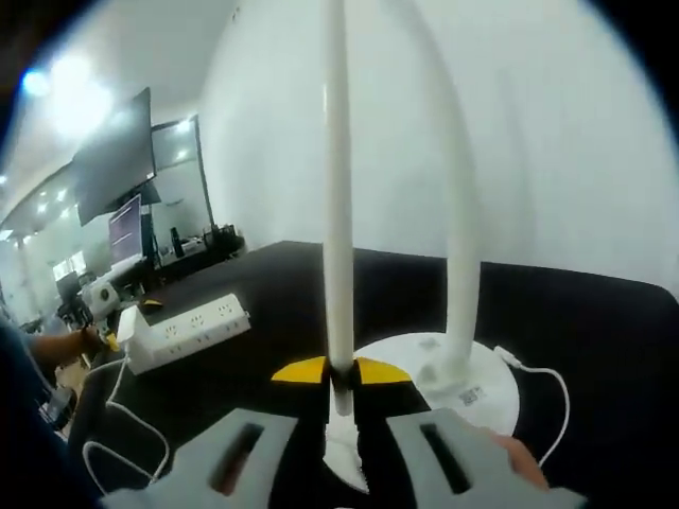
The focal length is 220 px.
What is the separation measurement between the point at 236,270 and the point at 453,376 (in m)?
0.603

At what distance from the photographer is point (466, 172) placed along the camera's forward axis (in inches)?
3.28

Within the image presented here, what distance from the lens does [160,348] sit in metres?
0.200

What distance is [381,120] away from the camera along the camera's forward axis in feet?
1.275

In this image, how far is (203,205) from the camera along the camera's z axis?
7.712 feet

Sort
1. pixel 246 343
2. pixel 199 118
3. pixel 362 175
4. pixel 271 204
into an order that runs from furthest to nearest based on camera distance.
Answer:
pixel 199 118 → pixel 271 204 → pixel 362 175 → pixel 246 343

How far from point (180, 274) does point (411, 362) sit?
1.523 m

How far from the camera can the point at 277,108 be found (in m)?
0.655

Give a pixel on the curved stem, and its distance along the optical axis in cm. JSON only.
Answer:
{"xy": [458, 212], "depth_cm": 9.0}

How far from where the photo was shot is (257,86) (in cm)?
71.4

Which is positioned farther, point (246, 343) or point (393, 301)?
point (393, 301)

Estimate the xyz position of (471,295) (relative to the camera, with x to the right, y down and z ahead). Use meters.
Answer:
(0.068, 0.020, 0.103)

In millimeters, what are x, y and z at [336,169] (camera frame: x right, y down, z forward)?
(-2, -33, 81)

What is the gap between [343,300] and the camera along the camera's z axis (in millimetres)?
93

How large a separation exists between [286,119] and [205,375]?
0.739 metres

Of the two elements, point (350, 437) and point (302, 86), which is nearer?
point (350, 437)

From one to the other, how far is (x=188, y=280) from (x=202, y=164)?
2.375 meters

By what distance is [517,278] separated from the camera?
246 millimetres

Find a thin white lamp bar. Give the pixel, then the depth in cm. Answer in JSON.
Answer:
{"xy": [337, 212], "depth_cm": 8.4}
